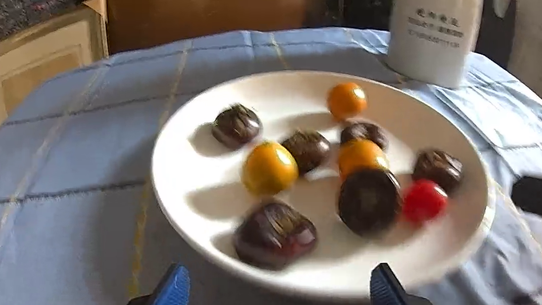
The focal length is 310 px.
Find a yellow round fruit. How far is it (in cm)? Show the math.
Position in the image: (271, 170)
Edge pixels: (247, 188), (289, 152)
Size in pixels = sqrt((289 - 247)**2 + (188 - 152)**2) = 55 px
Physical size ~ 3.5 cm
Distance from the camera = focal length * physical size / size in pixels = 310 * 3.5 / 55 = 19.7 cm
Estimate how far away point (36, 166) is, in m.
0.25
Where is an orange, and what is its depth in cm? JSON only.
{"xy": [345, 98], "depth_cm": 26.8}
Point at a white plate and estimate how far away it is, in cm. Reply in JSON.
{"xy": [202, 197], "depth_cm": 20.5}
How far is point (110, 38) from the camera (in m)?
0.88
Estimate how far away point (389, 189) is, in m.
0.17
